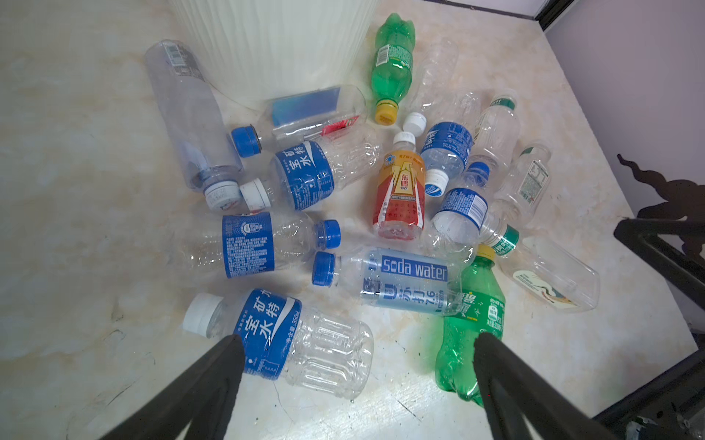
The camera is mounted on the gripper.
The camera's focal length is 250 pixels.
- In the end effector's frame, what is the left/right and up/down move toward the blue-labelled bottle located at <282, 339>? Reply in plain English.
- In the end effector's frame, pointing the fingers straight at the blue-labelled bottle located at <282, 339> calls for a shift of 5.9 cm to the left and 9.1 cm down.
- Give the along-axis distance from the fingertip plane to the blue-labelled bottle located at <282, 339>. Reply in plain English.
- The forward distance from the fingertips along the gripper's axis to the blue-labelled bottle located at <282, 339> is 7.4 cm.
